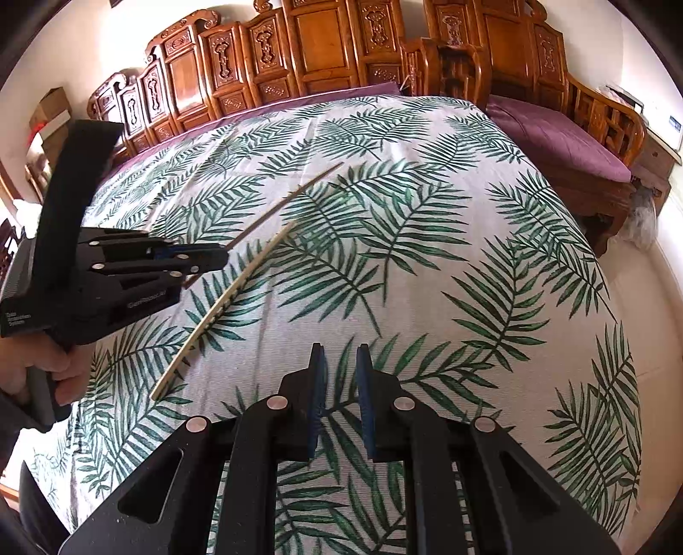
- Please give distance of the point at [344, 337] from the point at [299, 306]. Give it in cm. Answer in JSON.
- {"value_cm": 4.0}
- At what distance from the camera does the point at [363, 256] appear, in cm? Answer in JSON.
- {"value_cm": 19.6}
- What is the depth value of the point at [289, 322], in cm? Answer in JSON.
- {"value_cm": 17.4}
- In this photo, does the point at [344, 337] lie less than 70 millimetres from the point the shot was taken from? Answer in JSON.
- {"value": false}
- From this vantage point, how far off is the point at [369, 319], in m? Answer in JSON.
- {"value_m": 0.166}
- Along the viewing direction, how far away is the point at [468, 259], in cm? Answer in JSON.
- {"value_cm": 18.0}
